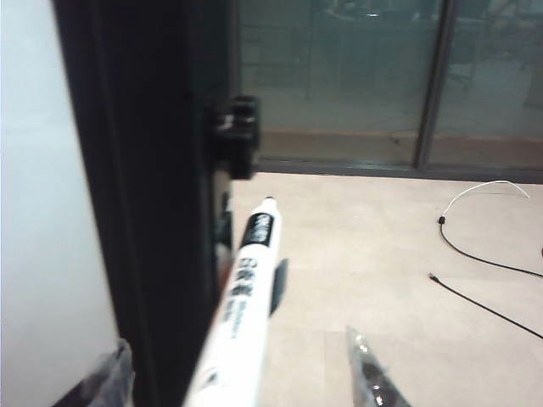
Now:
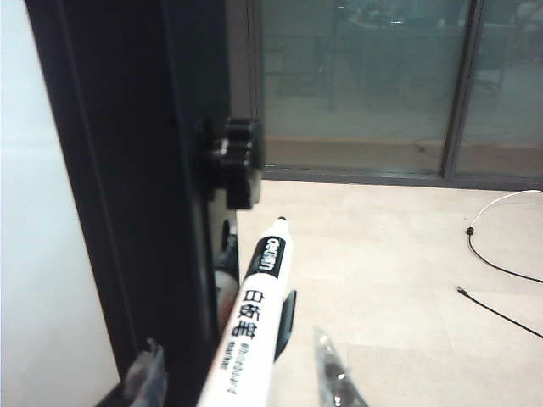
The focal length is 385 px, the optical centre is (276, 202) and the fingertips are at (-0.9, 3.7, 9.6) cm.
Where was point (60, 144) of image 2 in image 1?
[78, 131]
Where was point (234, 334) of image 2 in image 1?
[233, 294]
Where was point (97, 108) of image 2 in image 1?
[118, 86]
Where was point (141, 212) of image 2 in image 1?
[153, 181]
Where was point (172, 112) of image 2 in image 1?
[187, 86]
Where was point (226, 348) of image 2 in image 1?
[226, 305]
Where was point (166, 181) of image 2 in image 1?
[178, 152]
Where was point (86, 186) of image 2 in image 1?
[102, 166]
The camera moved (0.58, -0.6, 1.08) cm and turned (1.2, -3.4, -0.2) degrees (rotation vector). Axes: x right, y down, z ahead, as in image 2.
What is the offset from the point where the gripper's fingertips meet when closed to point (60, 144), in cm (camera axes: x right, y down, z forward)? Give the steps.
Match in image 1: (78, 131)
Lens distortion: small
Without the rotation = (78, 131) rotated by (-1.2, 3.4, 0.2) degrees = (107, 141)
Disparity in x = 107 - 60 = 47 px
Pixels from centre = 107 - 276 = -169 px
Depth = (focal length * move right - pixels from centre * move ahead) / disparity = (385 * 0.58 - (-169) * 1.08) / 47 = (223.3 - (-182.52)) / 47 = 405.82 / 47 = 8.6 cm
Right of the camera = (x - centre x) * depth / focal length = (60 - 276) * 8.6 / 385 = -4.8 cm
Down from the camera = (y - centre y) * depth / focal length = (144 - 202) * 8.6 / 385 = -1.3 cm
From the fingertips = (right, down, depth) - fingertips = (-4.8, -1.3, 8.6) - (-0.9, 3.7, 9.6) = (-3.9, -5.0, -1.0) cm
Is that point where the fingertips would close? no
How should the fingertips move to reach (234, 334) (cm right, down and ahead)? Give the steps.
Match in image 1: (233, 294)
Lens distortion: small
Without the rotation = (233, 294) rotated by (-1.2, 3.4, 0.2) degrees = (256, 302)
Disparity in y = 302 - 334 = -32 px
Pixels from centre = 302 - 202 = 100 px
Depth = (focal length * move down - pixels from centre * move ahead) / disparity = (385 * (-0.6) - 100 * 1.08) / (-32) = (-231 - 108) / (-32) = -339 / (-32) = 10.6 cm
Right of the camera = (x - centre x) * depth / focal length = (234 - 276) * 10.6 / 385 = -1.2 cm
Down from the camera = (y - centre y) * depth / focal length = (334 - 202) * 10.6 / 385 = 3.6 cm
From the fingertips = (right, down, depth) - fingertips = (-1.2, 3.6, 10.6) - (-0.9, 3.7, 9.6) = (-0.3, -0.1, 1.0) cm
Is that point where the fingertips would close? maybe
